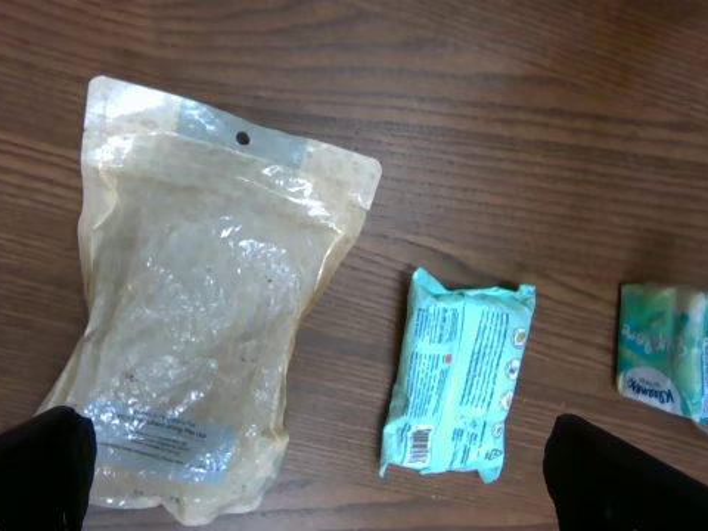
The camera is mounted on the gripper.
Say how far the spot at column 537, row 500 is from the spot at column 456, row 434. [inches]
about 3.6 in

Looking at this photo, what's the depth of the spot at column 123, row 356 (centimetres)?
about 23.3 cm

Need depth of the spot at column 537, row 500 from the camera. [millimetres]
about 333 mm

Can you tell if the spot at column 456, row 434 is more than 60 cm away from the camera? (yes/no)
no

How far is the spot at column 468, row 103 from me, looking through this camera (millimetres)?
about 301 mm

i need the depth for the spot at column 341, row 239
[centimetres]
about 26.9 cm

